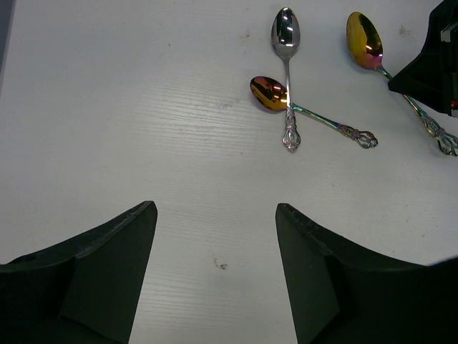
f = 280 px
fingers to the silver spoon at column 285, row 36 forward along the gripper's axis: 24 cm.
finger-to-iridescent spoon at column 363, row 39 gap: 28 cm.
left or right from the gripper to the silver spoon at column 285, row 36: Right.
